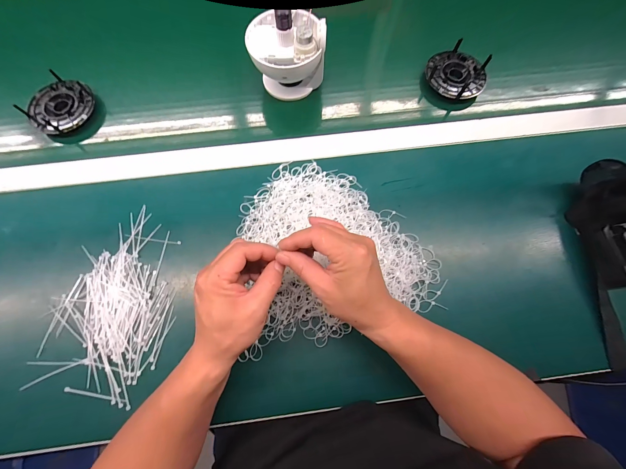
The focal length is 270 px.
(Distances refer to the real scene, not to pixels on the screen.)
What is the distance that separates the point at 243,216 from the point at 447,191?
304 millimetres

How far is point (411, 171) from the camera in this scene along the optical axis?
0.41 metres

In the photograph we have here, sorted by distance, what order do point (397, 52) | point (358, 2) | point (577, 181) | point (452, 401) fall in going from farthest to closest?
point (358, 2) → point (397, 52) → point (577, 181) → point (452, 401)

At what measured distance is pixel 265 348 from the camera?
0.35m

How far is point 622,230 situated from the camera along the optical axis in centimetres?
34.8

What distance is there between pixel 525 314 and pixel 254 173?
434 millimetres

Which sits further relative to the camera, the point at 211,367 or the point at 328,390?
the point at 328,390

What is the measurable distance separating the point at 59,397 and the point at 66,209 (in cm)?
25.5

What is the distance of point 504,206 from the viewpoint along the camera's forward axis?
15.85 inches

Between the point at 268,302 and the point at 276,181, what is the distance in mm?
201

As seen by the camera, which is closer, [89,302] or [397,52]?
[89,302]

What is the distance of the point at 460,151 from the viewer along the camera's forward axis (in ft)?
1.35

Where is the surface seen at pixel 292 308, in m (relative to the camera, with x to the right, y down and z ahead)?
(-0.027, 0.097, 0.355)

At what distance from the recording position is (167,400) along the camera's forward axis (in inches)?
9.89

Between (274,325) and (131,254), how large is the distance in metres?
0.23

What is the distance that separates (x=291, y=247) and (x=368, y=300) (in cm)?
8.9

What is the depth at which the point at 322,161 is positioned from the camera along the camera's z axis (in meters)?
0.42

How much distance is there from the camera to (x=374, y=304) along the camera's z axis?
0.25 metres

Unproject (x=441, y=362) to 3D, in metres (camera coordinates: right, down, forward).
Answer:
(0.125, 0.125, 0.263)

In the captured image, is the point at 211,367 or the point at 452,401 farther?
the point at 452,401

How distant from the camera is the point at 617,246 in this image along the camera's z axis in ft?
1.13

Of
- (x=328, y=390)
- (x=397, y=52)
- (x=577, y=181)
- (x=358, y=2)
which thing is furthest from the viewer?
(x=358, y=2)

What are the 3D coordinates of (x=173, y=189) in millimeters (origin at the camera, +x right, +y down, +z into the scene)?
(-209, -68, 408)
